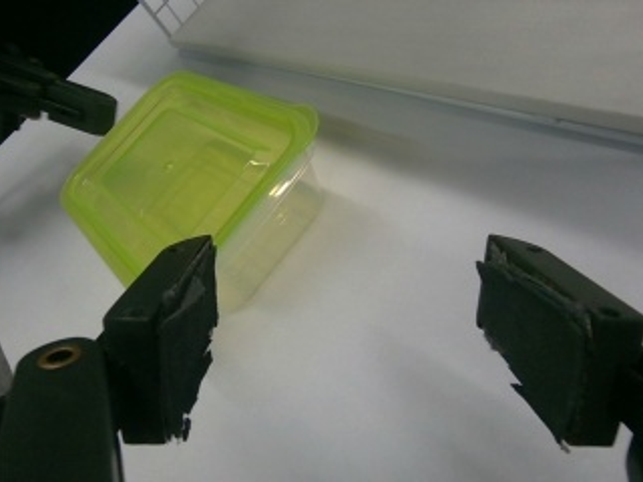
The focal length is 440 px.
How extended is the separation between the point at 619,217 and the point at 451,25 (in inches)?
5.38

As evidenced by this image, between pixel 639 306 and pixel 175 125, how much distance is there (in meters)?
0.244

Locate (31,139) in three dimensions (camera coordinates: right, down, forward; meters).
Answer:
(-0.302, -0.106, 0.444)

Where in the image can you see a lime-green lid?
(187, 171)

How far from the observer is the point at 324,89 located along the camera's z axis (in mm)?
281

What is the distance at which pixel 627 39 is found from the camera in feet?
0.613

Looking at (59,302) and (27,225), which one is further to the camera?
(27,225)

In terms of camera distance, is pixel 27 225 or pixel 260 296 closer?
pixel 260 296

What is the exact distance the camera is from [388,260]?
0.200 meters

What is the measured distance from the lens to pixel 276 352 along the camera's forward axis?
20.1cm

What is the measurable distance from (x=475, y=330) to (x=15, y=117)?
294 mm

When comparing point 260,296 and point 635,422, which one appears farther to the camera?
point 260,296

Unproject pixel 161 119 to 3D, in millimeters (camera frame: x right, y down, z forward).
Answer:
(-99, -75, 267)

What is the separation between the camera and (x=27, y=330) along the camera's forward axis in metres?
0.289

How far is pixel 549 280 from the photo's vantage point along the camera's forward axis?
0.080m

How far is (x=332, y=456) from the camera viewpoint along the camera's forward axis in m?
0.168

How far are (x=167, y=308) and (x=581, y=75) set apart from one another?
0.197 metres

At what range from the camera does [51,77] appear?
0.278 meters
